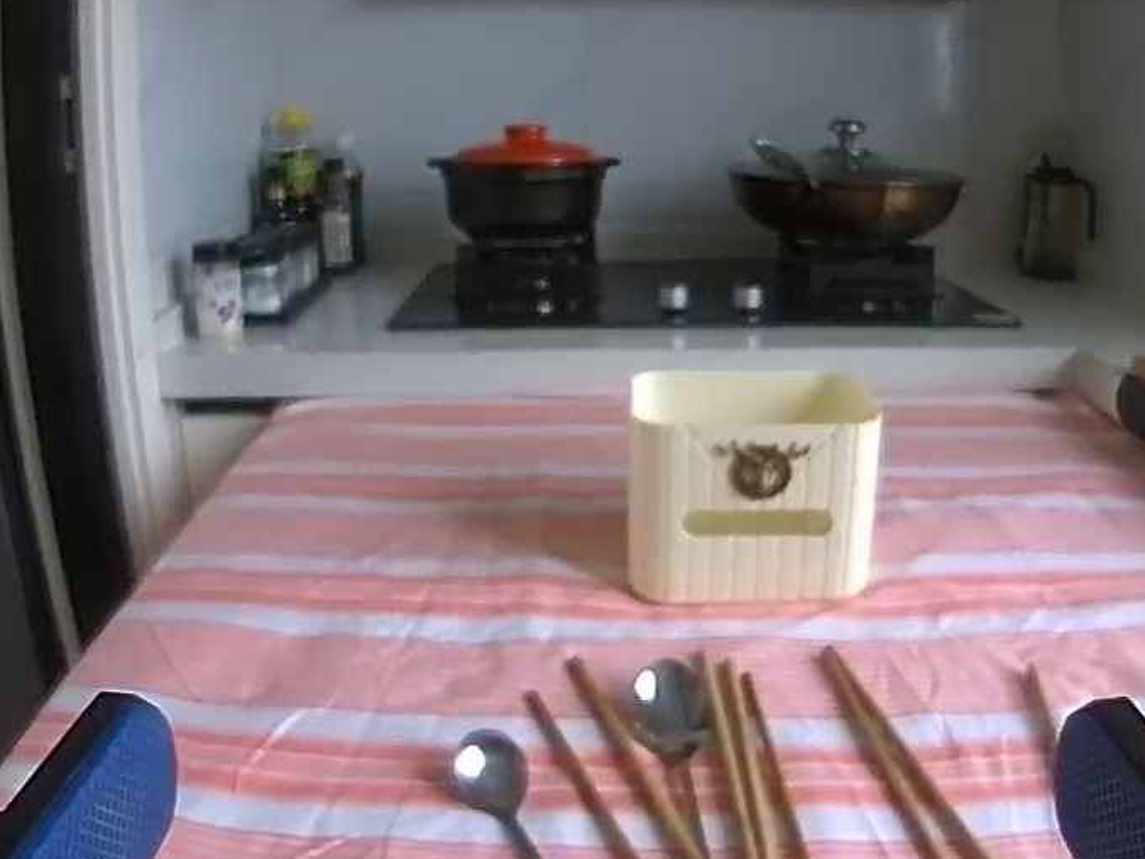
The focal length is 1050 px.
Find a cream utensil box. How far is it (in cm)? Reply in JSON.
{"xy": [748, 465], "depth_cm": 65.1}
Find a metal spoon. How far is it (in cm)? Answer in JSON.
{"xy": [484, 763], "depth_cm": 48.1}
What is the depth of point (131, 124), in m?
0.98
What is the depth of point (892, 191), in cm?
123.3
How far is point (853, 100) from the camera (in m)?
1.59
